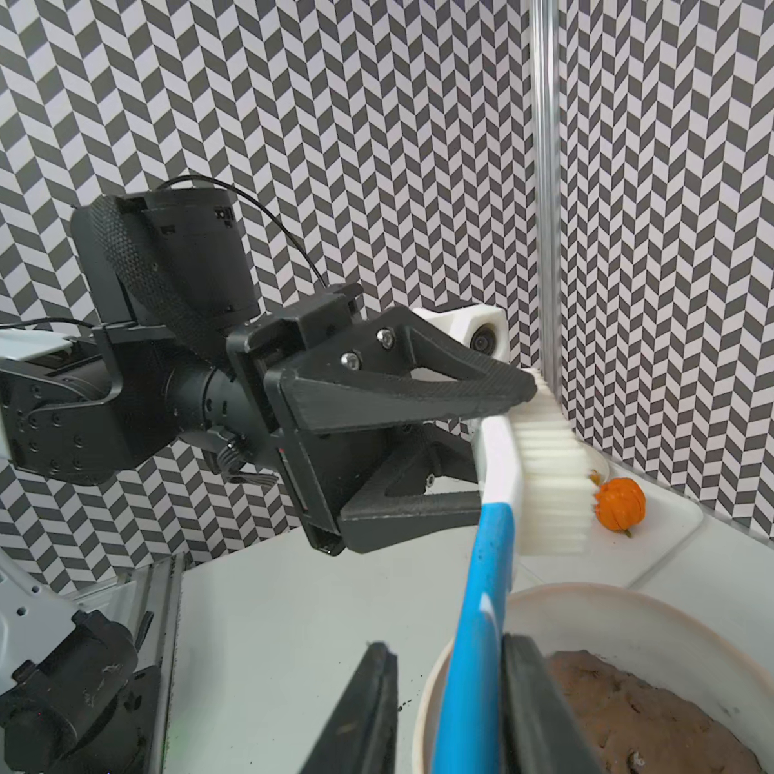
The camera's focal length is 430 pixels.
<question>Could you tell me how far to the left or right the brush seen at (494, 536) is from the fingers (cm)?</question>
<answer>1.2 centimetres to the right</answer>
<question>on the wrist cam picture how far up or down is the brush seen at (494, 536) from where the fingers aim
(in cm)</question>
<answer>1.8 centimetres up</answer>
<question>Estimate the distance from the camera to the brush seen at (494, 536).
(a) 9.9 centimetres
(b) 6.7 centimetres</question>
<answer>a</answer>
